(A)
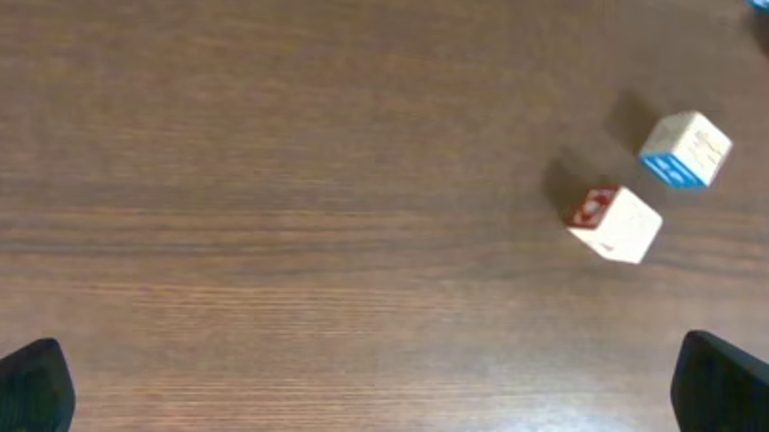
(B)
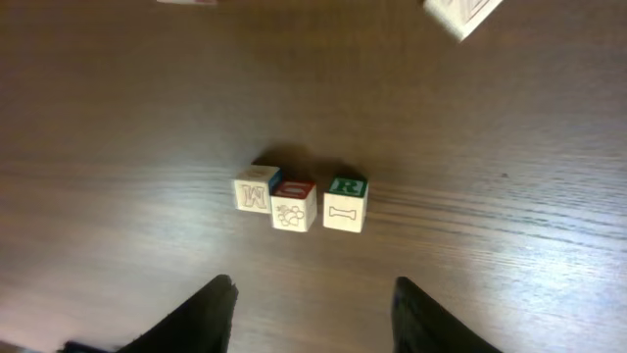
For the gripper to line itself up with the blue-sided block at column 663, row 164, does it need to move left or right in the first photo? right
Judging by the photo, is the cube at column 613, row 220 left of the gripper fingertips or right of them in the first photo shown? right
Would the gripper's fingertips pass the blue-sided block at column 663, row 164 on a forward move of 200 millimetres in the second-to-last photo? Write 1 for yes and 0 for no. 0
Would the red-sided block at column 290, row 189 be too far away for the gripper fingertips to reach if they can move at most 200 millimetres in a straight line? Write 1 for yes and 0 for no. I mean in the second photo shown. 0
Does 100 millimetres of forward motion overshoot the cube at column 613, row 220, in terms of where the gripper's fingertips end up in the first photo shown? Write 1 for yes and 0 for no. 0
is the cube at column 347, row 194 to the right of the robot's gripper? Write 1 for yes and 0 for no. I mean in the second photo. 1
